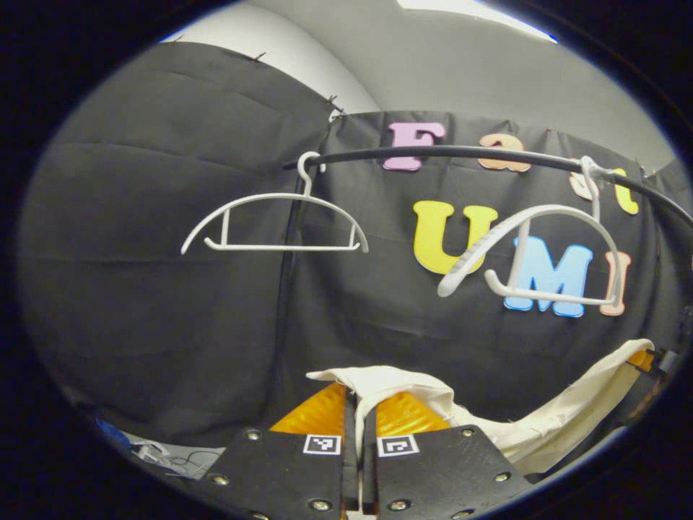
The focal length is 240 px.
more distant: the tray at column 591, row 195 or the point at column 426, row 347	not visible
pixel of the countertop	not in frame
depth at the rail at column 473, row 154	0.228 metres
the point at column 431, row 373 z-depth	0.735 metres
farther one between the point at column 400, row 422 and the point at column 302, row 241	the point at column 302, row 241
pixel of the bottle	not found
